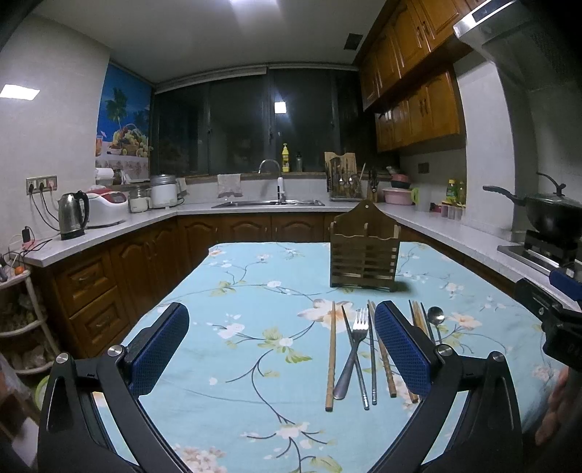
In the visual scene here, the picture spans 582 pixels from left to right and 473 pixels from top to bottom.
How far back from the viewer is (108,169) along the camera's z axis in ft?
4.404

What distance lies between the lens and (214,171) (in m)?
2.138

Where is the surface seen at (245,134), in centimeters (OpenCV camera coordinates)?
(-34.5, -104.2, 205.5)

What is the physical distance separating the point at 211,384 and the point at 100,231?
1.075m

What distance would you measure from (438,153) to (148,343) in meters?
1.883

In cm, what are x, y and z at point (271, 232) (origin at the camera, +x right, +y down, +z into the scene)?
(-5.7, -4.5, 152.0)

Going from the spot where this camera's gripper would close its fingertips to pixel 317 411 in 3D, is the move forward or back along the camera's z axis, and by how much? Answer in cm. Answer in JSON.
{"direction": "forward", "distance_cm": 5.0}

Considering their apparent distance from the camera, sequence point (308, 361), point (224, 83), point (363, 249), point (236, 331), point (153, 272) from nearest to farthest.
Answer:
1. point (308, 361)
2. point (236, 331)
3. point (363, 249)
4. point (153, 272)
5. point (224, 83)

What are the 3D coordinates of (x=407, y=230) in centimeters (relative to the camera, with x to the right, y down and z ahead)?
(61.6, -3.9, 96.7)

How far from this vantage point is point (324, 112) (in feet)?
6.402

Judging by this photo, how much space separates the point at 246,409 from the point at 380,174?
86.05 inches

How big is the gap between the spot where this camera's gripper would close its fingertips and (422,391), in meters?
0.094

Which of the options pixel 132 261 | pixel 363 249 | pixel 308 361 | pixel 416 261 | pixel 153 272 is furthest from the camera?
pixel 153 272

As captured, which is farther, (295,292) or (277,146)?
(277,146)

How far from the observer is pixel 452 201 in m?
1.116

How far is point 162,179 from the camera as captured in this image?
171.4cm

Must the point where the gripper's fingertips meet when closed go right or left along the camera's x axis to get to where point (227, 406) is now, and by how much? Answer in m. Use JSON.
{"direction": "left", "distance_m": 0.056}

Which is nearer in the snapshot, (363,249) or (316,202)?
(363,249)

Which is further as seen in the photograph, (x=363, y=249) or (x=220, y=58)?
(x=220, y=58)

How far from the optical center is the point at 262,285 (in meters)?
0.483

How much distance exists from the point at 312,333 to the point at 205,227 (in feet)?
4.494

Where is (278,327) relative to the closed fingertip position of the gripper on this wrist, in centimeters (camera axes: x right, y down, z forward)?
(-0.2, 10.5, 20.5)

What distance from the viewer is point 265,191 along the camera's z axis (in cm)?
199.8

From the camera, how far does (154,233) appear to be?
1.273 m

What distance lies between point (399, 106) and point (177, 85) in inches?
88.94

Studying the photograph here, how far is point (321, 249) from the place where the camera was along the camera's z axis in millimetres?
727

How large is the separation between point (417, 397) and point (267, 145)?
2.194 meters
